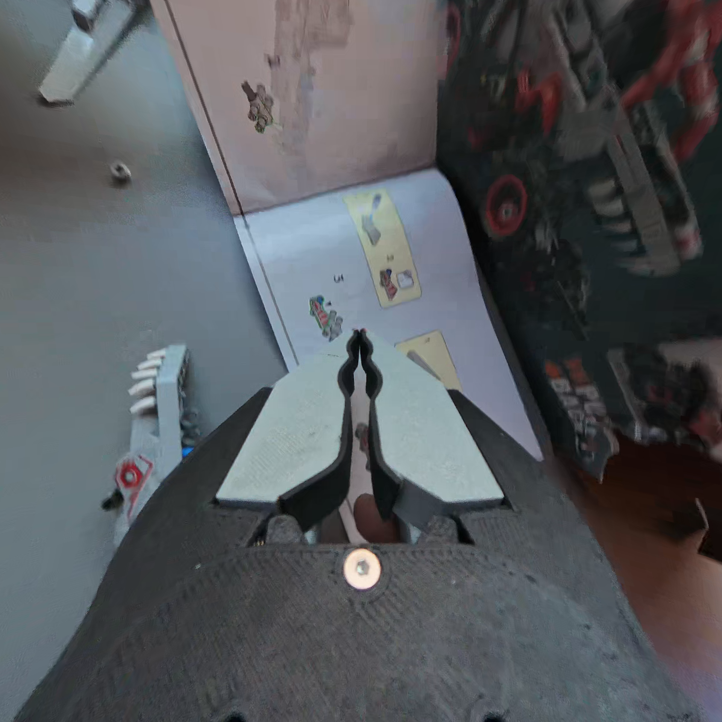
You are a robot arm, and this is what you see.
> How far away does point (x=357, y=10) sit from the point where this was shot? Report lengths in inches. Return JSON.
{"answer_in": 5.7}
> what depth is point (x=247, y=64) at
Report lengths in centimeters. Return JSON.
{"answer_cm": 14.6}
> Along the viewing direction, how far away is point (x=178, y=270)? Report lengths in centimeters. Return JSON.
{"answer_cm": 16.3}
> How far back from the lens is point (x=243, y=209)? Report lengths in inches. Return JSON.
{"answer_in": 6.7}
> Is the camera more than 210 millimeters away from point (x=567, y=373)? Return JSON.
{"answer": false}
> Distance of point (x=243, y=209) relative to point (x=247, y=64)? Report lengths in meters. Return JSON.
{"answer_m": 0.064}
